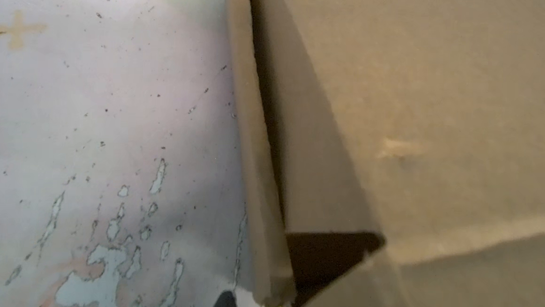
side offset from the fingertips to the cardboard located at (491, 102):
Right by 5.8 cm
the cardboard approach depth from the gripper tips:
1.7 cm
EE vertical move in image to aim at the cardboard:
Up
